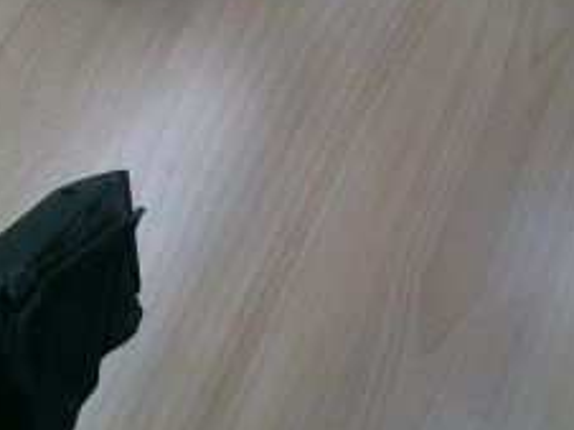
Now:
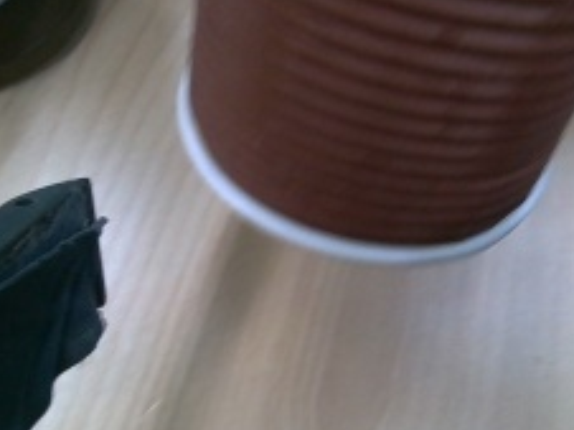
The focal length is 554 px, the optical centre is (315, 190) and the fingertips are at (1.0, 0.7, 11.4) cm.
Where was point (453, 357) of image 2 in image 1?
[547, 263]
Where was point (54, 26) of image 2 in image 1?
out of view
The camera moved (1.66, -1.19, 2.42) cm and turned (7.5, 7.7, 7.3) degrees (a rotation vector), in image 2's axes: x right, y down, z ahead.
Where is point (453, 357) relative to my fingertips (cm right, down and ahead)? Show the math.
Match in image 1: (547, 263)
Lens distortion: small
Corrected for the turn = (547, 263) rotated by (-7.5, -7.7, -7.3) degrees = (479, 308)
Parallax in y = 308 − 357 = -49 px
Pixels from centre = 308 − 190 = 118 px
Depth = (focal length × move down − pixels from centre × move ahead) ÷ parallax = (554 × (-1.19) − 118 × 2.42) ÷ (-49) = (-659.26 − 285.56) ÷ (-49) = -944.82 ÷ (-49) = 19.3 cm
Right of the camera = (x − centre x) × depth ÷ focal length = (453 − 315) × 19.3 ÷ 554 = 4.8 cm
Down from the camera = (y − centre y) × depth ÷ focal length = (357 − 190) × 19.3 ÷ 554 = 5.8 cm
From the fingertips = (right, down, depth) − fingertips = (4.8, 5.8, 19.3) − (1.0, 0.7, 11.4) = (3.8, 5.1, 7.9) cm
Is that point where the fingertips would close? no
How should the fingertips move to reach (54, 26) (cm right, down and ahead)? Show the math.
Match in image 1: out of view, so can't triangulate
Estimated depth ≈ 19.2 cm
Right of the camera = (x − centre x) × depth ÷ focal length = (54 − 315) × 19.2 ÷ 554 = -9.0 cm
Down from the camera = (y − centre y) × depth ÷ focal length = (26 − 190) × 19.2 ÷ 554 = -5.7 cm
From the fingertips = (right, down, depth) − fingertips = (-9.0, -5.7, 19.2) − (1.0, 0.7, 11.4) = (-10.0, -6.4, 7.8) cm
Is that point where the fingertips would close? no
